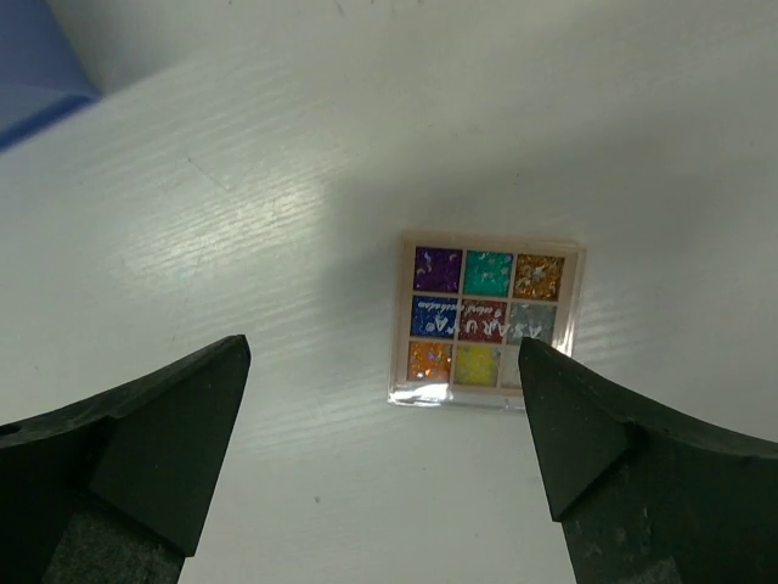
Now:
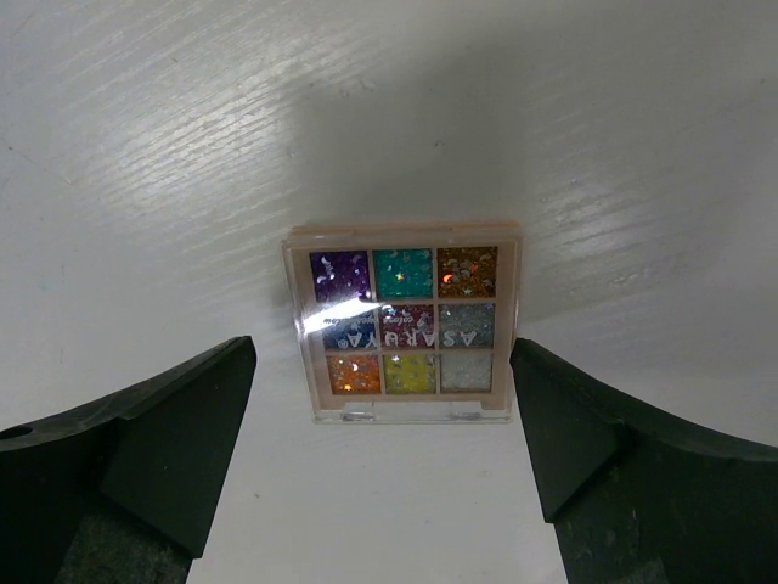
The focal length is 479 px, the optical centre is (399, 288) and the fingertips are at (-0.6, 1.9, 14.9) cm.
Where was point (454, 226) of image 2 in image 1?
[531, 239]
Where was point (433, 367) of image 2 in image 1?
[496, 361]
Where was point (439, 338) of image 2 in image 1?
[508, 333]
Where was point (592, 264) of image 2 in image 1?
[638, 280]
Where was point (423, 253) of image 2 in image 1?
[506, 258]
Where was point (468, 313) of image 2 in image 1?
[534, 313]
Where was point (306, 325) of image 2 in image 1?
[399, 310]
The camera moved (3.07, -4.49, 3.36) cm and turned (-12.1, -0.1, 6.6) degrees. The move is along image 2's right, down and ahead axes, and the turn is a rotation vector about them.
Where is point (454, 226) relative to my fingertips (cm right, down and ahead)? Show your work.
Same point in image 1: (531, 239)
Lens distortion: small
Without the rotation = (531, 239) rotated by (12.1, 0.1, -6.6) degrees = (526, 117)
Disparity in y = 117 - 226 = -109 px
Pixels from centre = 117 - 288 = -171 px
Depth = (focal length * move down - pixels from centre * move ahead) / disparity = (479 * (-4.49) - (-171) * 3.36) / (-109) = (-2150.71 - (-574.56)) / (-109) = -1576.15 / (-109) = 14.5 cm
Right of the camera = (x - centre x) * depth / focal length = (454 - 399) * 14.5 / 479 = 1.7 cm
Down from the camera = (y - centre y) * depth / focal length = (226 - 288) * 14.5 / 479 = -1.9 cm
Offset = (right, down, depth) - fingertips = (1.7, -1.9, 14.5) - (-0.6, 1.9, 14.9) = (2.3, -3.8, -0.4) cm
Between the fingers? no
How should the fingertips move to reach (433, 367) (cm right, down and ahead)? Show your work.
Same point in image 1: (496, 361)
Lens distortion: small
Without the rotation = (496, 361) rotated by (12.1, 0.1, -6.6) degrees = (498, 248)
Disparity in y = 248 - 367 = -119 px
Pixels from centre = 248 - 288 = -40 px
Depth = (focal length * move down - pixels from centre * move ahead) / disparity = (479 * (-4.49) - (-40) * 3.36) / (-119) = (-2150.71 - (-134.4)) / (-119) = -2016.31 / (-119) = 16.9 cm
Right of the camera = (x - centre x) * depth / focal length = (433 - 399) * 16.9 / 479 = 1.2 cm
Down from the camera = (y - centre y) * depth / focal length = (367 - 288) * 16.9 / 479 = 2.8 cm
Offset = (right, down, depth) - fingertips = (1.2, 2.8, 16.9) - (-0.6, 1.9, 14.9) = (1.8, 0.9, 2.0) cm
Between the fingers? no
